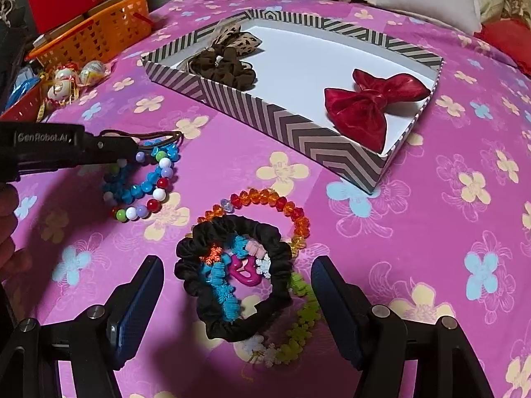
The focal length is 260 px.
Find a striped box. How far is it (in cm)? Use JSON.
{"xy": [342, 155], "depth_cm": 15.4}
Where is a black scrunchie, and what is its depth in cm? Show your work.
Pixel: (216, 232)
Edge pixels: (194, 296), (289, 246)
Span in the image = sqrt((289 - 194)^2 + (296 - 246)^2) = 107 px
True span ≈ 5.6 cm
Depth = focal length * true span / span in the image = 260 * 5.6 / 107 = 13.6 cm
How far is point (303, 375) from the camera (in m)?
0.10
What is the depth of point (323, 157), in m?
0.17
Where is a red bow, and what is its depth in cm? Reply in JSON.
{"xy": [356, 112], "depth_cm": 18.6}
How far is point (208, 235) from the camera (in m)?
0.14
